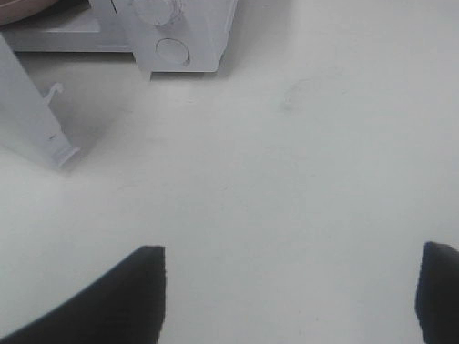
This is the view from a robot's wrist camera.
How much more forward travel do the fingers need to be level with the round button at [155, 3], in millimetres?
roughly 357 mm
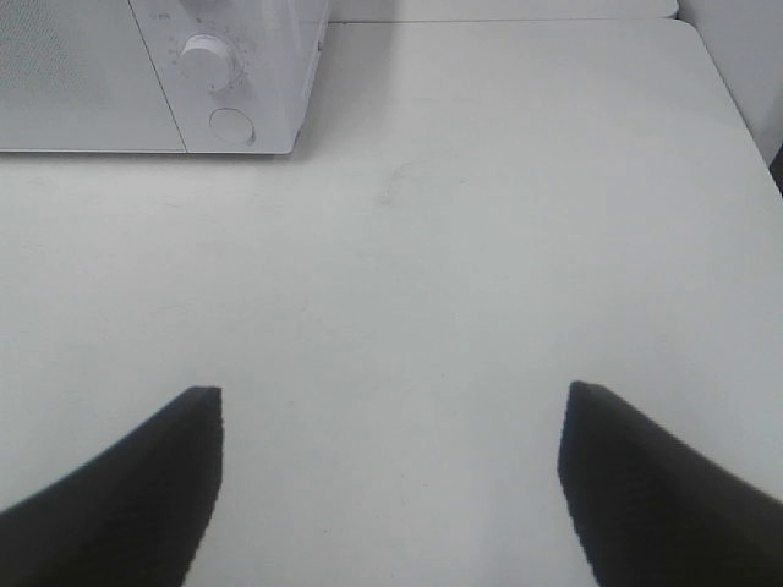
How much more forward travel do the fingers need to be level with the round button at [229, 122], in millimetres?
roughly 401 mm
